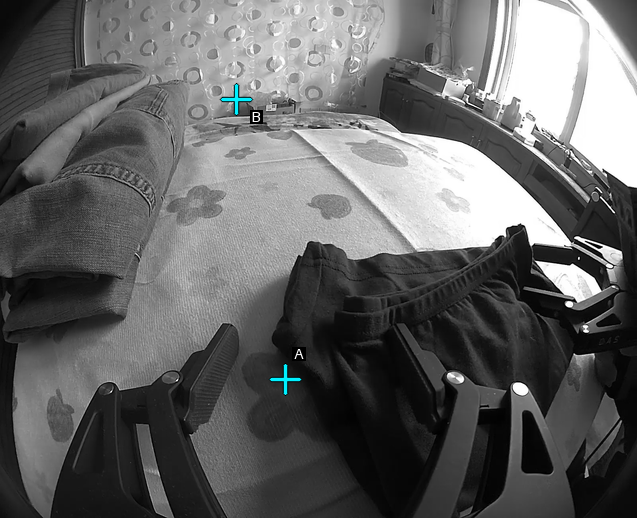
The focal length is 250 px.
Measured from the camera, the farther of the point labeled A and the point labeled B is the point labeled B.
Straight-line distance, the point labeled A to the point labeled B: 194 cm.
